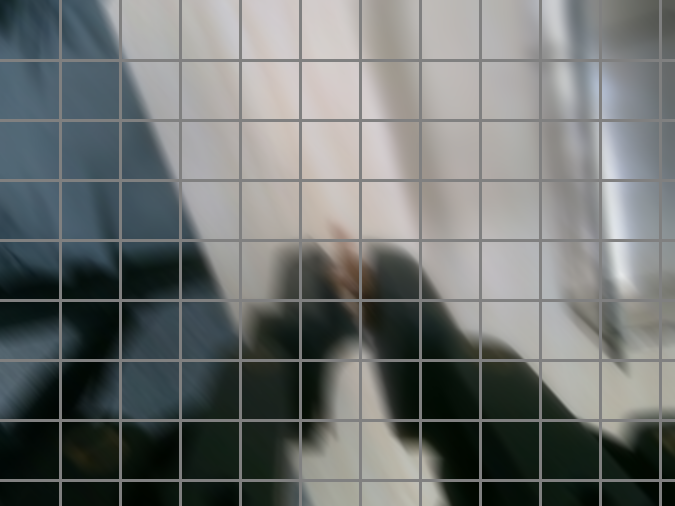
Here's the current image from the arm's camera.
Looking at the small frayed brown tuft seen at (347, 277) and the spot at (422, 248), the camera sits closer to the small frayed brown tuft seen at (347, 277).
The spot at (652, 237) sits 0.210 m from the camera.
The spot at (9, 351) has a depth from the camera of 0.886 m.
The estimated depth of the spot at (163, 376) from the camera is 0.931 m.
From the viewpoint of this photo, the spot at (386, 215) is 0.203 m away.
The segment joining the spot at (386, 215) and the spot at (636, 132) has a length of 0.107 m.
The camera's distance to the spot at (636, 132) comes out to 0.197 m.
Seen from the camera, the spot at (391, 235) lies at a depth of 0.205 m.
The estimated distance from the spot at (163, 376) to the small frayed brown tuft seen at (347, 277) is 0.936 m.
